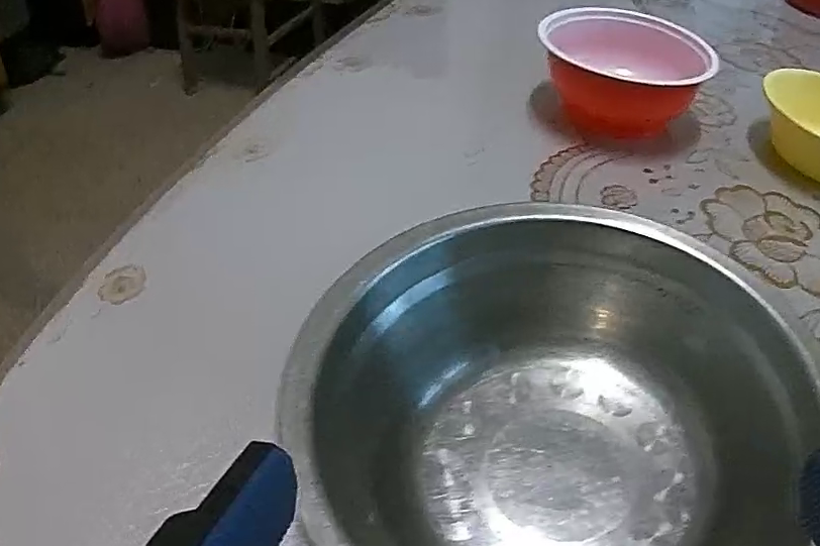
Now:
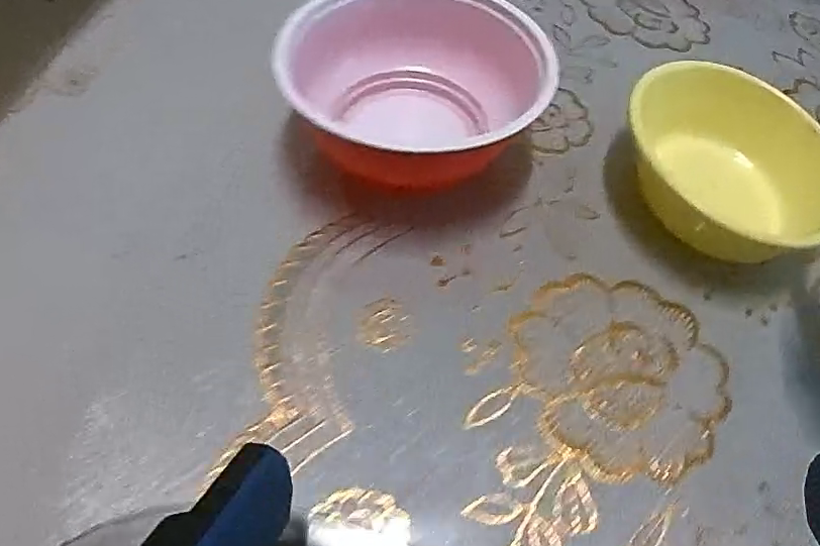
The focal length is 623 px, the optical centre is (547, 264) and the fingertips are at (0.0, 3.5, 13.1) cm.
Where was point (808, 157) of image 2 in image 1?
out of view
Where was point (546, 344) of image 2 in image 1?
[725, 216]
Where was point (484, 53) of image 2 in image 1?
[663, 59]
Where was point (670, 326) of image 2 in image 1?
[804, 217]
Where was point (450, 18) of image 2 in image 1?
[639, 37]
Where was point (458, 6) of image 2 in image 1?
[644, 29]
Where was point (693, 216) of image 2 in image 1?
[816, 143]
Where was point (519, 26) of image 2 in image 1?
[688, 40]
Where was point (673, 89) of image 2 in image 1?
[790, 83]
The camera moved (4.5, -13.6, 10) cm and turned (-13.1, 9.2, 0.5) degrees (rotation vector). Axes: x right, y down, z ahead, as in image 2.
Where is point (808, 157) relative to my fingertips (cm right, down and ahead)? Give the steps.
Same point in image 1: out of view, so can't triangulate
Estimated depth ≈ 29.7 cm
Right of the camera ≈ 13.4 cm
Down from the camera ≈ -5.5 cm
From the fingertips = (right, down, depth) - fingertips = (13.4, -5.5, 29.7) - (0.0, 3.5, 13.1) = (13.4, -9.0, 16.6) cm
Between the fingers? no
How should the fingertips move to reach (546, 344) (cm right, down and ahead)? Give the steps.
Same point in image 1: (725, 216)
Lens distortion: small
With the camera's turn undone = (725, 216) rotated by (13.1, -9.2, -0.5) degrees = (625, 70)
Disparity in y = 70 - 344 = -274 px
Pixels from centre = 70 - 264 = -194 px
Depth = (focal length * move down - pixels from centre * move ahead) / disparity = (623 * (-13.6) - (-194) * 10) / (-274) = (-8472.8 - (-1940)) / (-274) = -6532.8 / (-274) = 23.8 cm
Right of the camera = (x - centre x) * depth / focal length = (546 - 547) * 23.8 / 623 = 0.0 cm
Down from the camera = (y - centre y) * depth / focal length = (344 - 264) * 23.8 / 623 = 3.1 cm
From the fingertips = (right, down, depth) - fingertips = (0.0, 3.1, 23.8) - (0.0, 3.5, 13.1) = (0.0, -0.4, 10.7) cm
Between the fingers? no
